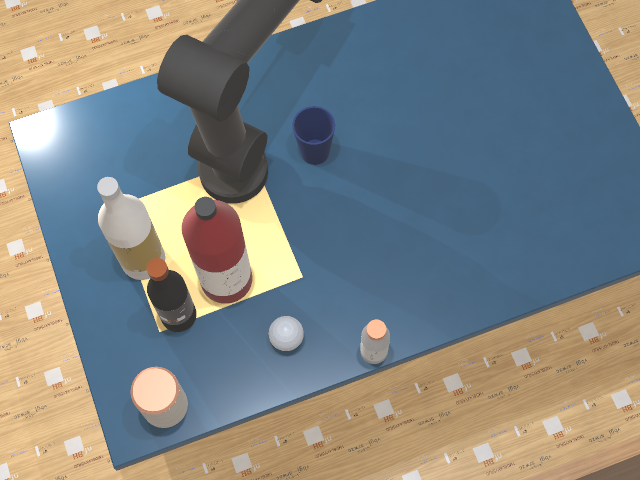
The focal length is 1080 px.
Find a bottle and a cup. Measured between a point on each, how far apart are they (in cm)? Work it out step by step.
Bottle: pixel (128, 229), depth ≈ 163.6 cm
Cup: pixel (314, 131), depth ≈ 188.6 cm
Difference across the image ≈ 32.9 cm
Depth difference = 188.6 - 163.6 = 25.0 cm
Total distance = √(difference across the image² + depth difference²) = √(32.9² + 25.0²) = 41.3 cm
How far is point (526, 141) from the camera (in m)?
1.905
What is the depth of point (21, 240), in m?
2.612
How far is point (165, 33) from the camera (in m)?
2.815
